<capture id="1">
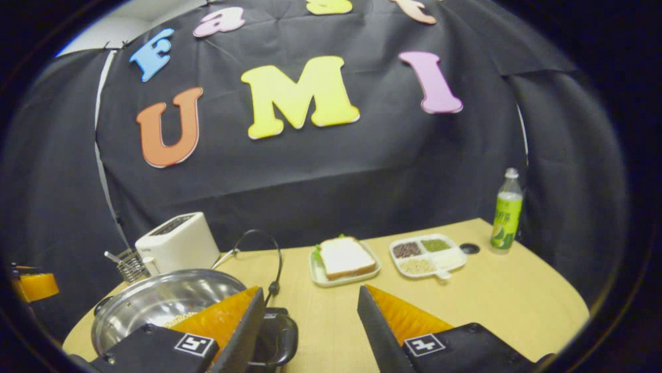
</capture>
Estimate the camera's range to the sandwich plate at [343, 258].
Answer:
I'd estimate 43.2 centimetres.
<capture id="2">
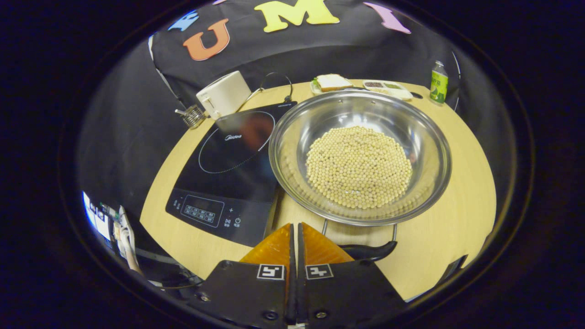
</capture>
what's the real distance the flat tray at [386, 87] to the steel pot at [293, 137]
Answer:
That's roughly 42.5 centimetres.
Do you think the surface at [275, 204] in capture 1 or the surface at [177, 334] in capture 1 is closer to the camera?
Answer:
The surface at [177, 334] in capture 1, I think.
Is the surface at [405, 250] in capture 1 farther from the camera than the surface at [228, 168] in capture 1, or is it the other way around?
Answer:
The surface at [228, 168] in capture 1, by depth.
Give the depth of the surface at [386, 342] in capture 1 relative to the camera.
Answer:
Its depth is about 7.1 centimetres.
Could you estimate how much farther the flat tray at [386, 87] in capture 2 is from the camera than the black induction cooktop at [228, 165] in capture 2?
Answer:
Something like 11.1 centimetres.
